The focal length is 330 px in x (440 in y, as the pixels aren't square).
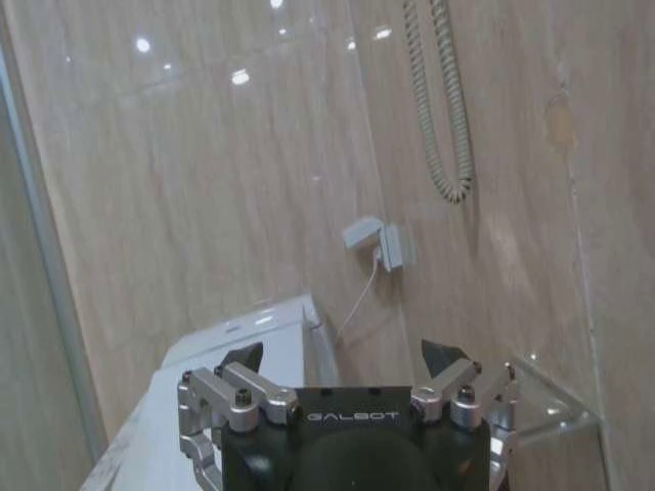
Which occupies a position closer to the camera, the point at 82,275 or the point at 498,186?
the point at 498,186

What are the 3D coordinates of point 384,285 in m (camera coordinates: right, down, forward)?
(0.157, 0.079, 0.974)

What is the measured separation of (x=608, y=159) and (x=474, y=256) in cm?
22.6

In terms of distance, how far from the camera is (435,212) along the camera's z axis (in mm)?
552

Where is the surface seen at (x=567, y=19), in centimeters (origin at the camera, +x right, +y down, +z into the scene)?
(16.1, -11.7, 22.4)

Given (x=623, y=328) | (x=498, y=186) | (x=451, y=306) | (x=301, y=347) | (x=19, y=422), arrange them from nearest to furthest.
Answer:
(x=623, y=328)
(x=498, y=186)
(x=451, y=306)
(x=301, y=347)
(x=19, y=422)

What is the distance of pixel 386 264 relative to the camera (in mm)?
921

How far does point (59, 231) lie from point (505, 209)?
121.0cm

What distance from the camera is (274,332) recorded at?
28.55 inches

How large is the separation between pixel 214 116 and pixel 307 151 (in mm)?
300

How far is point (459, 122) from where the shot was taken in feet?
1.292

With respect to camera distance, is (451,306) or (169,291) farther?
(169,291)

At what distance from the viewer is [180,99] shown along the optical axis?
3.348ft

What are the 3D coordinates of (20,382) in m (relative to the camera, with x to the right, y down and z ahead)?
(-0.861, 0.277, 0.917)

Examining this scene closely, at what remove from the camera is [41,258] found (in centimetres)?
99.6

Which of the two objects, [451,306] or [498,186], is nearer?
[498,186]

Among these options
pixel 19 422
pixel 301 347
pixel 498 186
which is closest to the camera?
pixel 498 186

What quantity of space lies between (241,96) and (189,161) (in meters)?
0.215

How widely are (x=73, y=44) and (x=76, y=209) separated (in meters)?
0.383

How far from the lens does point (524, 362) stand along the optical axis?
0.340 meters

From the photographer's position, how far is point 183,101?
1.020 m

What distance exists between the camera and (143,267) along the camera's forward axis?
100.7 centimetres

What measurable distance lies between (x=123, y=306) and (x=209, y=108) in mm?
522
